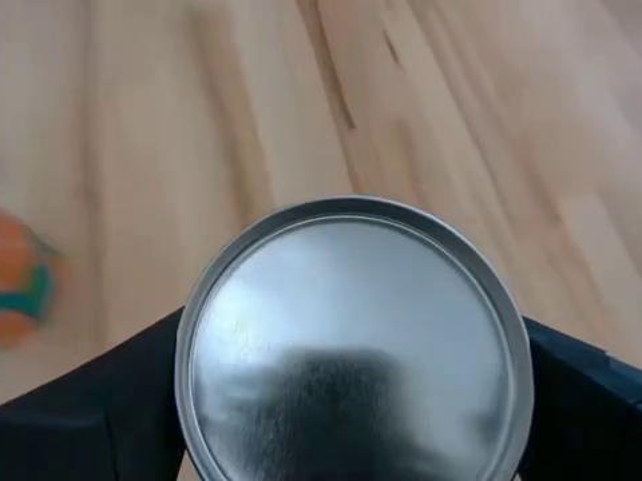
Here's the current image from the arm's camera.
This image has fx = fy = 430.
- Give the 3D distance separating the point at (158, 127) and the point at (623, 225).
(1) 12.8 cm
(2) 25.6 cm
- (2) 25.6 cm
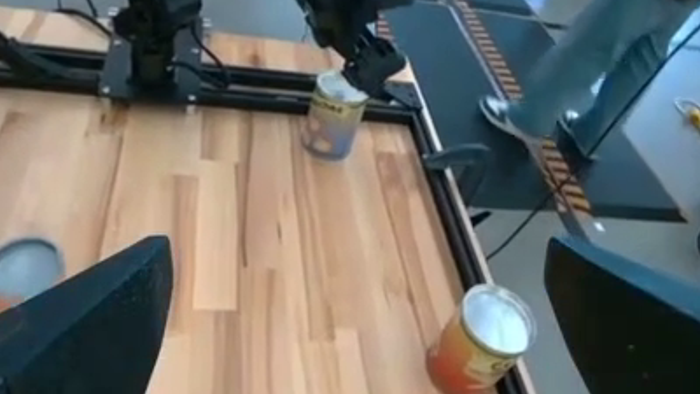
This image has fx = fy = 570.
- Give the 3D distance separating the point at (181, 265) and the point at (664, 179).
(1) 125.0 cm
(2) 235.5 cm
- (2) 235.5 cm
